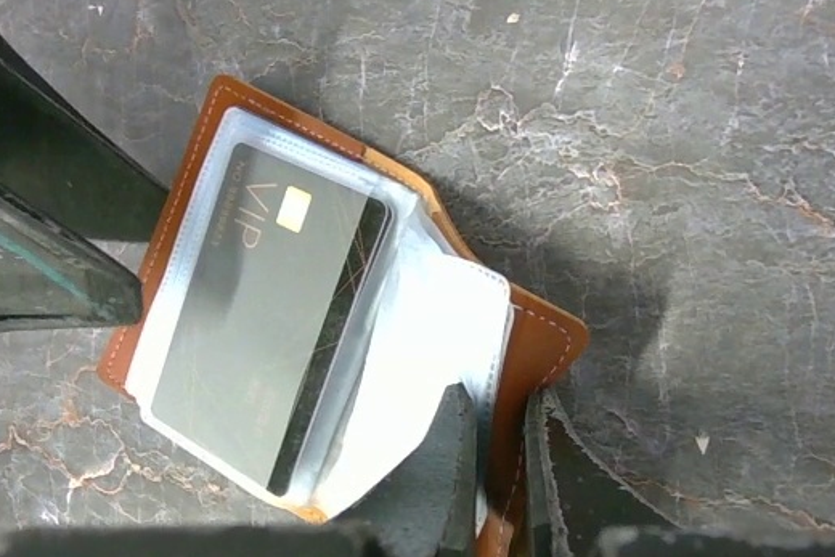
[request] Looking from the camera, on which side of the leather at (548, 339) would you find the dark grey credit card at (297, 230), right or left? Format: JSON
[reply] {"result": "left"}
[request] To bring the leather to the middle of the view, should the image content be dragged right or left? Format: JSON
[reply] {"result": "left"}
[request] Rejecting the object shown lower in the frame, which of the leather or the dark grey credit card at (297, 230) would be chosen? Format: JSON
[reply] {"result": "the dark grey credit card"}
